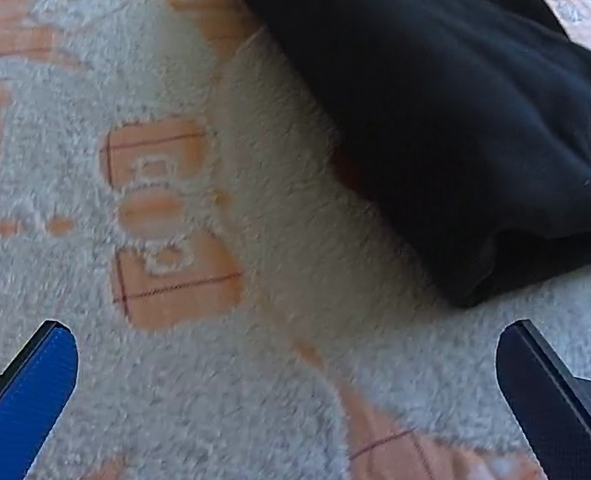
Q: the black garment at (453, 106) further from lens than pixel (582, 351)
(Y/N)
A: N
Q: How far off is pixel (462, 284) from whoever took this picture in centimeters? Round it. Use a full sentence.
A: In camera coordinates, pixel (462, 284) has a depth of 18 centimeters.
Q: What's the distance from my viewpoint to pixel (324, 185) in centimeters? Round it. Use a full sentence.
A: Looking through the camera, pixel (324, 185) is about 23 centimeters away.
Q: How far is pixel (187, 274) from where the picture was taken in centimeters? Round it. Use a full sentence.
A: Looking through the camera, pixel (187, 274) is about 19 centimeters away.
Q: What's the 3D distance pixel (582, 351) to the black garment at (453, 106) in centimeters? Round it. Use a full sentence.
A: The straight-line distance between pixel (582, 351) and the black garment at (453, 106) is 13 centimeters.
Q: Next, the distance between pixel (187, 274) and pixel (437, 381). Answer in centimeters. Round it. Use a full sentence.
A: As the crow flies, pixel (187, 274) to pixel (437, 381) is 10 centimeters.
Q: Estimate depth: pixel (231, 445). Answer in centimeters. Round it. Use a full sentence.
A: The z-distance from the camera to pixel (231, 445) is 15 centimeters.
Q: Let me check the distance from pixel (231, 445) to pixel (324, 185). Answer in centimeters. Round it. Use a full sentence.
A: The estimated distance from pixel (324, 185) to pixel (231, 445) is 12 centimeters.
